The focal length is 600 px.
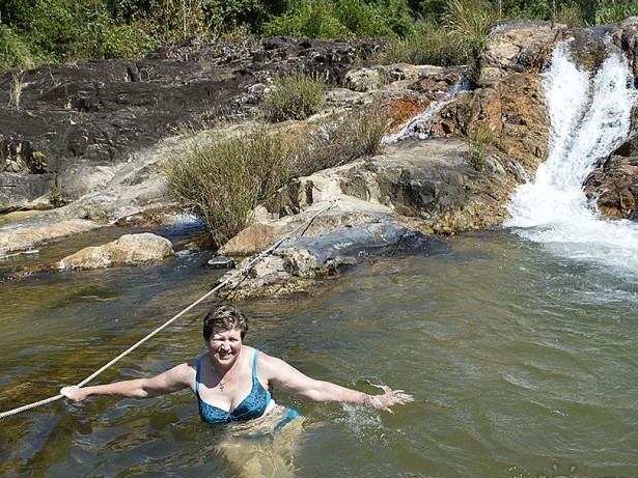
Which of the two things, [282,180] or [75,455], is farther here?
[282,180]

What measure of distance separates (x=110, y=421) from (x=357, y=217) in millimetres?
4290

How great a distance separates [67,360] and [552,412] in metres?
3.23

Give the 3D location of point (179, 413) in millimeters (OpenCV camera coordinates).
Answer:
(-773, 968, 3346)

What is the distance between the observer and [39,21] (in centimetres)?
1968

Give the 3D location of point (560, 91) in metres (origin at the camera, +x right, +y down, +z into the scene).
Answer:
(4.27, -2.60, 10.61)

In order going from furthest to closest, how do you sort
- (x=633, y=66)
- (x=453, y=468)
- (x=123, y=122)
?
(x=123, y=122)
(x=633, y=66)
(x=453, y=468)

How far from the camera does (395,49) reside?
16180 mm

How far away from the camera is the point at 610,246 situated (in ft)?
21.2

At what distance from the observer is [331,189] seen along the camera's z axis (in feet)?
26.3

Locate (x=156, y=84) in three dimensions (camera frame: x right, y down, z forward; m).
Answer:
(-4.01, -3.81, 14.78)

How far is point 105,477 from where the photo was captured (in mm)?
2762

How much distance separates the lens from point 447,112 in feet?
34.5

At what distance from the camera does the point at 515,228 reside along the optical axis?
7601 millimetres

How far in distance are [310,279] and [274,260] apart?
0.42m

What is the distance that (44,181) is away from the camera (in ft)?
37.6

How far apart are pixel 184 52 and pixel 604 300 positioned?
1584cm

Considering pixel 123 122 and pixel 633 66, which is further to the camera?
pixel 123 122

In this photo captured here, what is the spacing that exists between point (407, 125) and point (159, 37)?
1317 cm

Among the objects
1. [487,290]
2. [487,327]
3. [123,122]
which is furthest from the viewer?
[123,122]

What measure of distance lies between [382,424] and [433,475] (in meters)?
0.50

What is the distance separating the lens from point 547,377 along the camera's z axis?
3491 mm

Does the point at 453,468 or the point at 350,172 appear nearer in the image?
the point at 453,468
